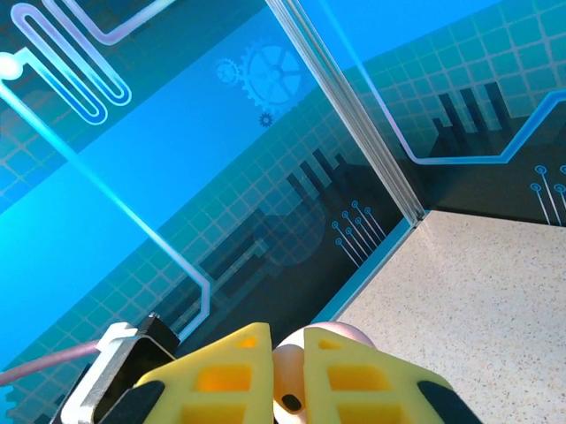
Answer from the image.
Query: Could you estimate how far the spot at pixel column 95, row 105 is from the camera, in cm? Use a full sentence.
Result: The range from the camera to the spot at pixel column 95, row 105 is 60 centimetres.
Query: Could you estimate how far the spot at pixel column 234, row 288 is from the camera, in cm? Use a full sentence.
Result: The range from the camera to the spot at pixel column 234, row 288 is 75 centimetres.
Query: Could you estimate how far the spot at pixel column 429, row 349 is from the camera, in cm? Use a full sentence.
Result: The range from the camera to the spot at pixel column 429, row 349 is 59 centimetres.
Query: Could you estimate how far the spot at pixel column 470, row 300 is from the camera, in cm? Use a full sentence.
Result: The range from the camera to the spot at pixel column 470, row 300 is 61 centimetres.
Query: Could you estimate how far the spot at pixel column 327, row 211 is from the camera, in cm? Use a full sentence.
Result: The range from the camera to the spot at pixel column 327, row 211 is 83 centimetres.
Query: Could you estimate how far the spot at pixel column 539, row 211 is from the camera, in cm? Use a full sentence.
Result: The range from the camera to the spot at pixel column 539, row 211 is 63 centimetres.
